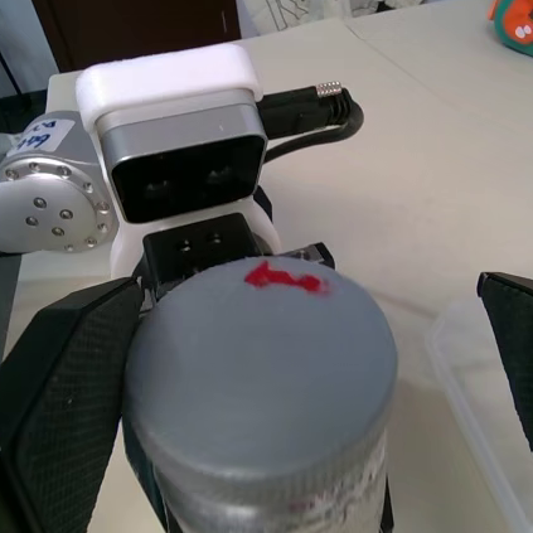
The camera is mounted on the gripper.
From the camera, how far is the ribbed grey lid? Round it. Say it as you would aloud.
eight centimetres
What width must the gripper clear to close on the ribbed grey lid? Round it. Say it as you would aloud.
five centimetres
